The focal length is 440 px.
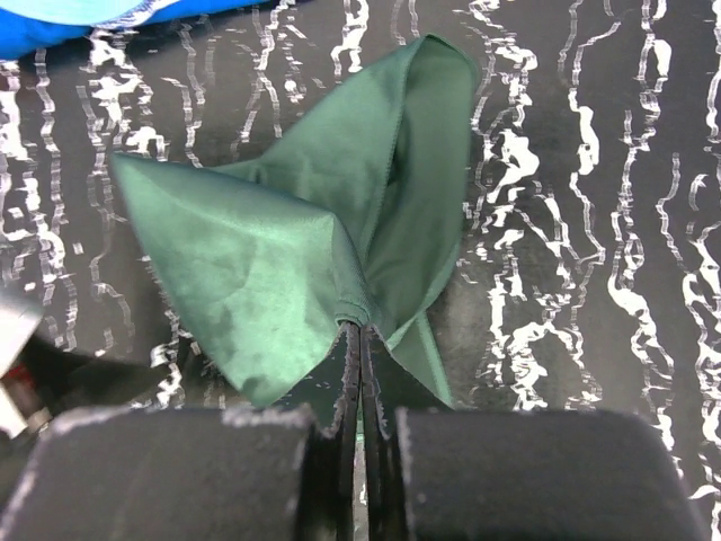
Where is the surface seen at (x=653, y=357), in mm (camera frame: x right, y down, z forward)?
(225, 64, 340)

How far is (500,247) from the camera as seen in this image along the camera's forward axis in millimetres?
351

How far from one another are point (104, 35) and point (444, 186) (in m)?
0.326

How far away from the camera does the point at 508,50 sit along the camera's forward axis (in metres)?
0.346

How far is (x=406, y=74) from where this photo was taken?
0.324m

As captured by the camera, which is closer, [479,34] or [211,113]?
[479,34]

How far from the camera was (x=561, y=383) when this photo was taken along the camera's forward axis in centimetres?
34.8

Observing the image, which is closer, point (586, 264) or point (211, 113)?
point (586, 264)

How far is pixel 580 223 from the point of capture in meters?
0.344

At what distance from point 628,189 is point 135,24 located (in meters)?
0.423

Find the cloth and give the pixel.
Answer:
(282, 248)

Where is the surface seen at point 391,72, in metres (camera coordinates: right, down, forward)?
(0.020, -0.150, 0.325)

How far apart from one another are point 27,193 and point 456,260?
1.270ft

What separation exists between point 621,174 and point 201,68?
0.355 m

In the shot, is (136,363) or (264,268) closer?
(264,268)

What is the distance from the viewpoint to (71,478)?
31 mm

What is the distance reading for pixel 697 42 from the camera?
33.1 cm

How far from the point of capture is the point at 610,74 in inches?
13.32
